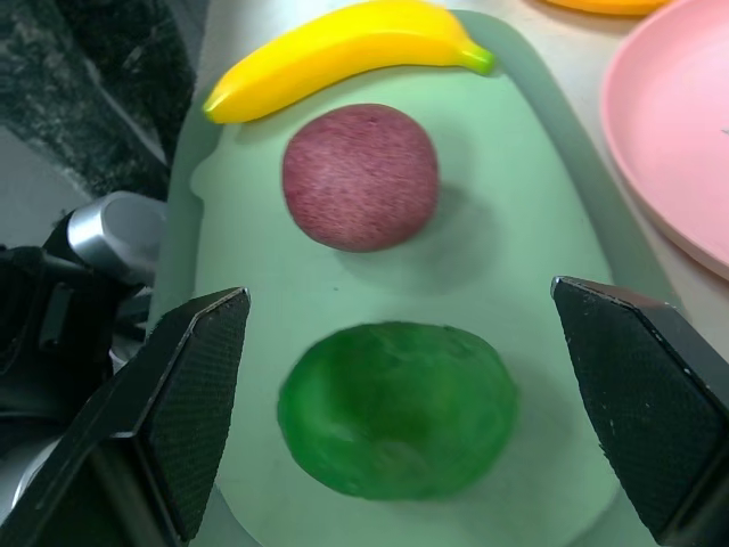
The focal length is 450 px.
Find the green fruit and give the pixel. (395,410)
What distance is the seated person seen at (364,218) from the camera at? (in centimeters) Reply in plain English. The camera can't see the seated person from here.
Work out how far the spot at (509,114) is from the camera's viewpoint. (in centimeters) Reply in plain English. It's roughly 23.3cm from the lens.
